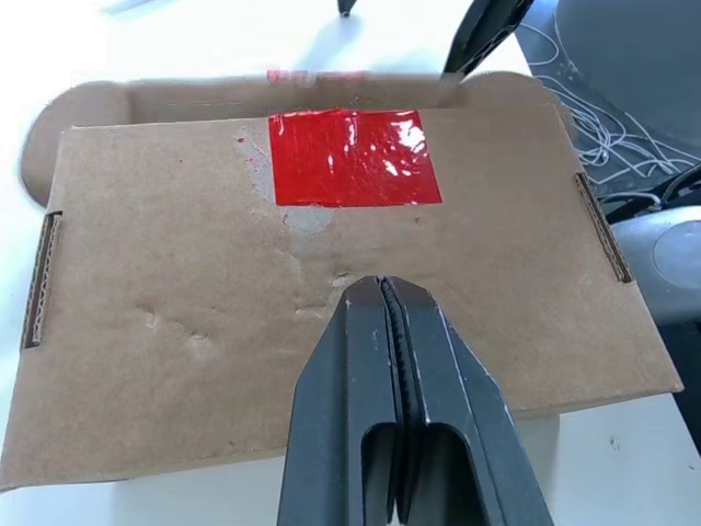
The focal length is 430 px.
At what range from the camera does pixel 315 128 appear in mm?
115

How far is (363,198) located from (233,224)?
32mm

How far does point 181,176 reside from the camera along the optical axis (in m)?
0.105

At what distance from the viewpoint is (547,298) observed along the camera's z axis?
9.9 centimetres

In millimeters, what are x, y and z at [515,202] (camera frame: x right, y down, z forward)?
(43, -16, 111)

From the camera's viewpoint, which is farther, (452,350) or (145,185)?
(145,185)

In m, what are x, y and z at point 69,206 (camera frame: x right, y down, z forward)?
(-0.066, -0.013, 0.101)

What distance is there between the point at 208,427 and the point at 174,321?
2.3 centimetres

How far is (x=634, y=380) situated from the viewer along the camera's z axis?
0.299 ft

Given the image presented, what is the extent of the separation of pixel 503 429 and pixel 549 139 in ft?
0.313

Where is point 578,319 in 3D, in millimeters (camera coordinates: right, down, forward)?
(52, 13, 97)

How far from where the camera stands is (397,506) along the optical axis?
60 mm

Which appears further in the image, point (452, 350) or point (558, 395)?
point (558, 395)

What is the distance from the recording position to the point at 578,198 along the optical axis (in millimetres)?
113

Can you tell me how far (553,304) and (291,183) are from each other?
6.8 cm

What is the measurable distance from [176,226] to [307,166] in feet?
0.114

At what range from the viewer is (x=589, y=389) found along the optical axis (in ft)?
0.295

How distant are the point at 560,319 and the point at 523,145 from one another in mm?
52

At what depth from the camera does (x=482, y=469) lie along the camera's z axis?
50 mm

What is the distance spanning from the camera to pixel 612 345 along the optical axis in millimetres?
95
